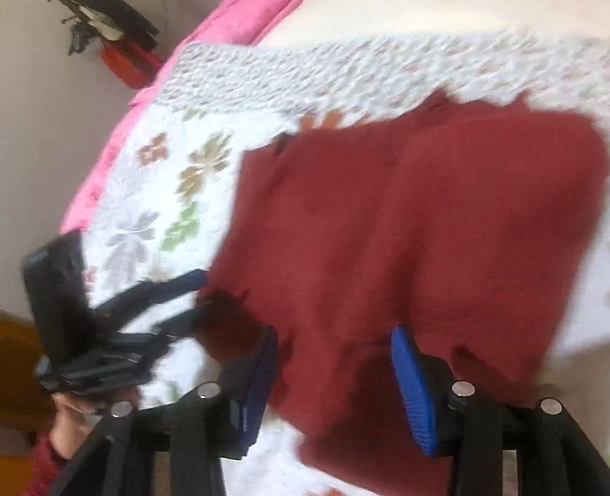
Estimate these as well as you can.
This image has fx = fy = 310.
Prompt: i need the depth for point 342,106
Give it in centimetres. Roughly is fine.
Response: 33 centimeters

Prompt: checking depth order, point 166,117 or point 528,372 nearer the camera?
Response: Point 528,372

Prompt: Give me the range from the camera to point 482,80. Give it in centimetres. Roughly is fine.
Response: 24 centimeters

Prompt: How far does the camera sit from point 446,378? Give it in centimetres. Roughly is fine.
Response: 8 centimeters

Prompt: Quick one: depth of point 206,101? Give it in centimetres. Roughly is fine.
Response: 52 centimeters

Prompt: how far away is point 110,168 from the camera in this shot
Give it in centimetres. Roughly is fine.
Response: 56 centimeters

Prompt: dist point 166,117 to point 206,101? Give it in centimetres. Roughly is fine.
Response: 10 centimeters

